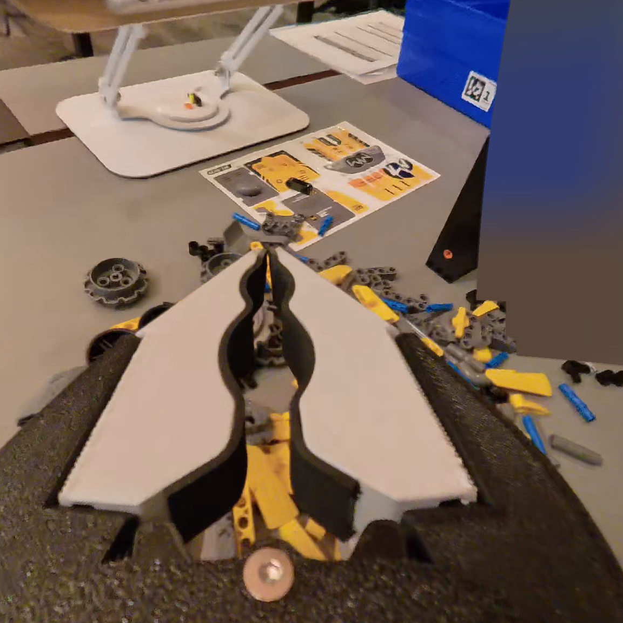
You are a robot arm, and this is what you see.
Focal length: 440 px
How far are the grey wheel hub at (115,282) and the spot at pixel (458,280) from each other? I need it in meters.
approx 0.242 m
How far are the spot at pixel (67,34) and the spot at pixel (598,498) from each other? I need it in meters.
approx 3.088 m
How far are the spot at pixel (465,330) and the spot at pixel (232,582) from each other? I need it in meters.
approx 0.259 m
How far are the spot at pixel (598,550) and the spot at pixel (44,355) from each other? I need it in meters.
approx 0.257 m
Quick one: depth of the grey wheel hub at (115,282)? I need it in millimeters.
Somewhere near 263 mm.
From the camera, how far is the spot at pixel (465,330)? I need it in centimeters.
About 28.8 cm from the camera.
